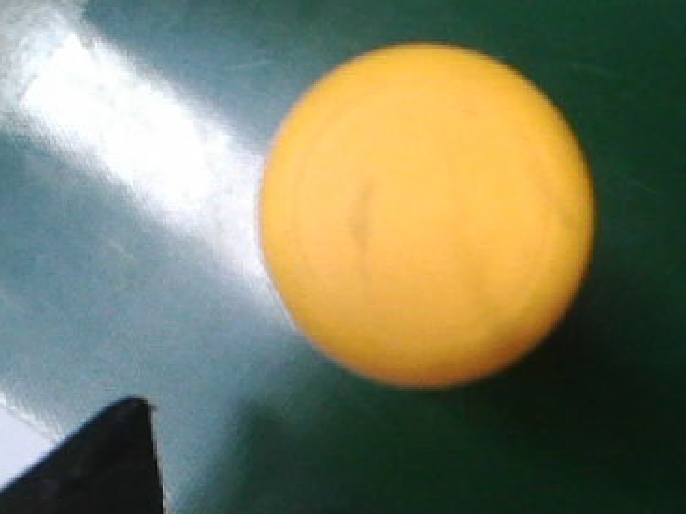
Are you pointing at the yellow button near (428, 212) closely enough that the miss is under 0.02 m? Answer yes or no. No.
